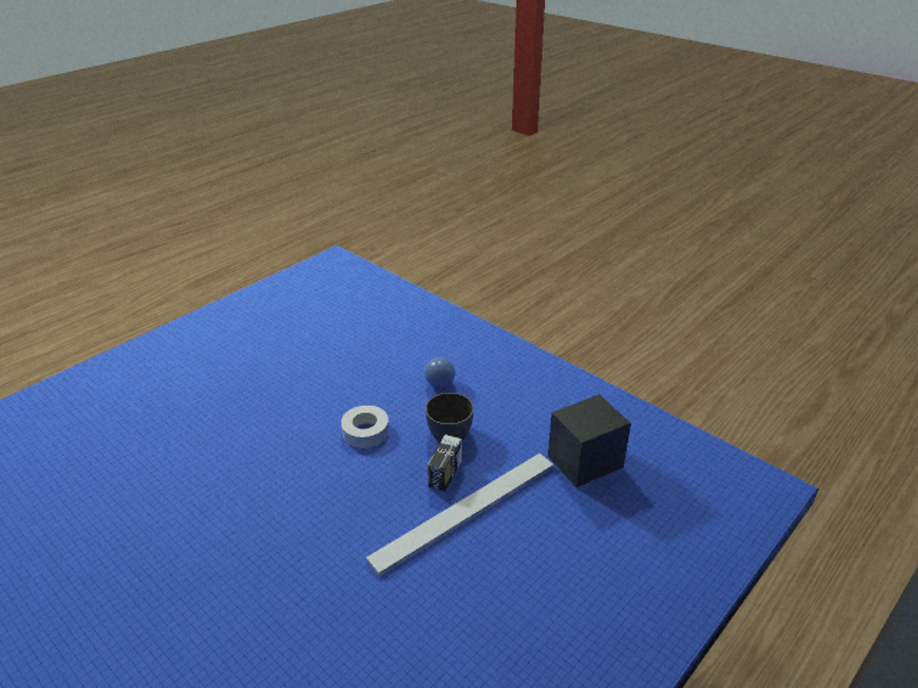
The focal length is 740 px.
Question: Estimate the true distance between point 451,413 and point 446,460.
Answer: About 0.115 m.

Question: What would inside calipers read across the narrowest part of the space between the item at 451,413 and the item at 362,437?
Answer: About 0.050 m.

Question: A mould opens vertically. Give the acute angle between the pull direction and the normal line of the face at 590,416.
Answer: About 0°.

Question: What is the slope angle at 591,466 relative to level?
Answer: About 90°.

